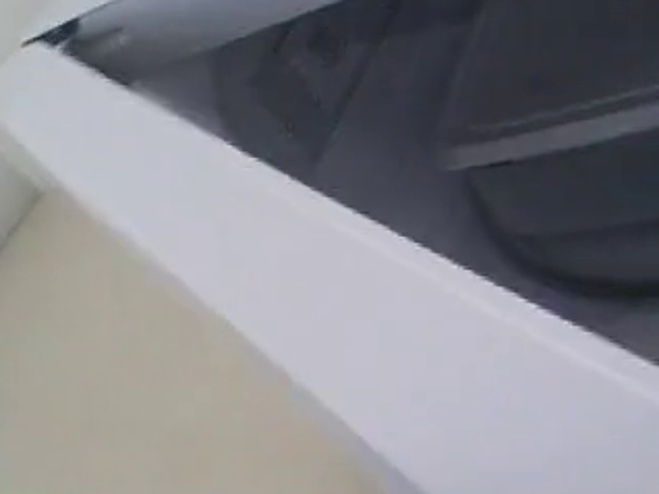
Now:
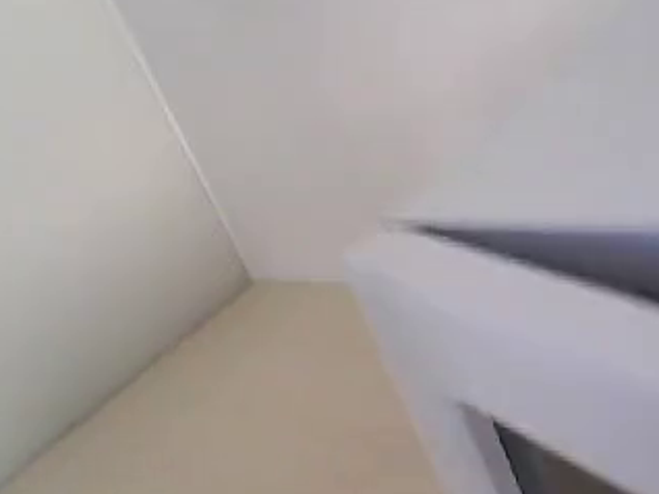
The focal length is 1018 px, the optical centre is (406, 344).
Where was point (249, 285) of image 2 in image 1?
[37, 198]
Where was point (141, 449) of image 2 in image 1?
out of view
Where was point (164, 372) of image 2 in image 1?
out of view
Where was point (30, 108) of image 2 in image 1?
out of view
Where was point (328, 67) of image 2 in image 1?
out of view
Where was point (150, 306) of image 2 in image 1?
out of view
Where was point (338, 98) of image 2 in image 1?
out of view
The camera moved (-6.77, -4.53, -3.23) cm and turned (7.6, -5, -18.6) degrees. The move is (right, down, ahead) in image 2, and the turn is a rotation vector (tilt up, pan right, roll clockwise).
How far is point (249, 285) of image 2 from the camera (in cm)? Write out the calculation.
Match in image 1: (37, 198)
Lens distortion: small
Without the rotation = (37, 198) rotated by (-7.6, 5, 18.6) degrees = (180, 243)
Parallax in x = 180 − 249 = -69 px
Pixels from centre = 180 − 406 = -226 px
Depth = (focal length × move right − pixels from centre × move ahead) ÷ parallax = (1018 × (-6.77) − (-226) × (-3.23)) ÷ (-69) = (-6891.86 − 729.98) ÷ (-69) = -7621.84 ÷ (-69) = 110.5 cm
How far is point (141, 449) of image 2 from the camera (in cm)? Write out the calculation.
Match in image 1: out of view, so can't triangulate
Estimated depth ≈ 89.9 cm
